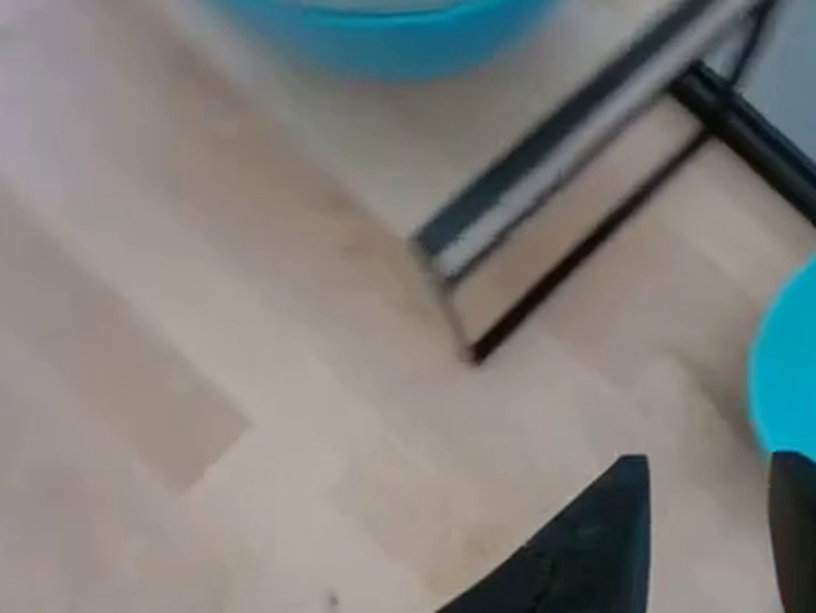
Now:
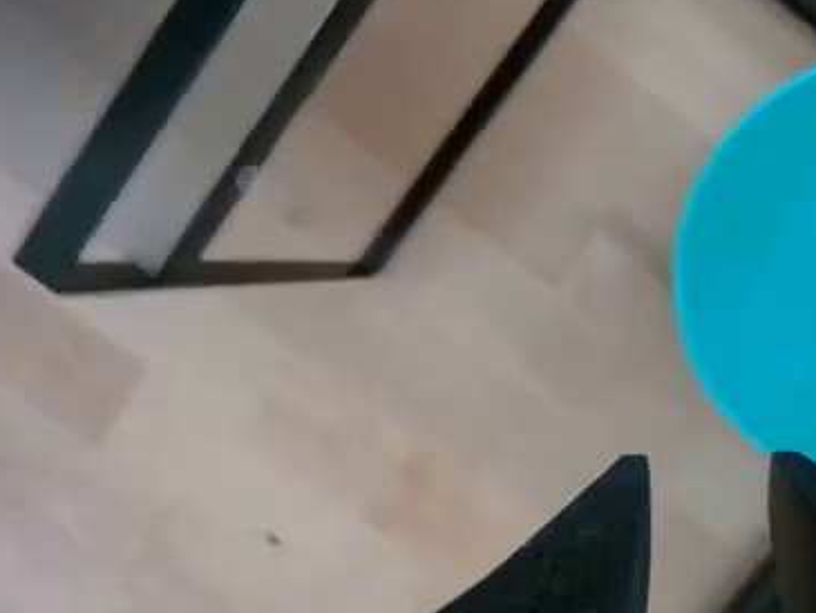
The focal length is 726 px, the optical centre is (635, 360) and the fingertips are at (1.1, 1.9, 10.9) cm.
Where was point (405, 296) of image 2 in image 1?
[496, 387]
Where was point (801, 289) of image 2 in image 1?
out of view
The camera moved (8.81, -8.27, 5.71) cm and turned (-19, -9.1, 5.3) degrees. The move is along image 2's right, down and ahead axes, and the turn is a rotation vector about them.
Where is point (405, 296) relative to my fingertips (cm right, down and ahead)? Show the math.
Same point in image 1: (496, 387)
Lens distortion: small
Without the rotation = (496, 387) rotated by (19, 9.1, -5.3) degrees = (602, 149)
Shift in x = 602 - 405 = 197 px
Pixels from centre = 602 - 635 = -33 px
Depth = (focal length · move right - pixels from centre · move ahead) / shift = (726 · 8.81 - (-33) · 5.71) / 197 = (6396.06 - (-188.43)) / 197 = 6584.49 / 197 = 33.4 cm
Right of the camera = (x - centre x) · depth / focal length = (405 - 635) · 33.4 / 726 = -10.6 cm
Down from the camera = (y - centre y) · depth / focal length = (296 - 360) · 33.4 / 726 = -2.9 cm
Offset = (right, down, depth) - fingertips = (-10.6, -2.9, 33.4) - (1.1, 1.9, 10.9) = (-11.7, -4.8, 22.5) cm
Between the fingers? no
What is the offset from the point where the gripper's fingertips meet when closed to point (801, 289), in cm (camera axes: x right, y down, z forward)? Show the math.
Same point in image 1: out of view, so can't triangulate
Estimated depth ≈ 30.2 cm
Right of the camera = (x - centre x) · depth / focal length = (801 - 635) · 30.2 / 726 = 6.9 cm
Down from the camera = (y - centre y) · depth / focal length = (289 - 360) · 30.2 / 726 = -3.0 cm
Offset = (right, down, depth) - fingertips = (6.9, -3.0, 30.2) - (1.1, 1.9, 10.9) = (5.8, -4.9, 19.3) cm
Between the fingers? no
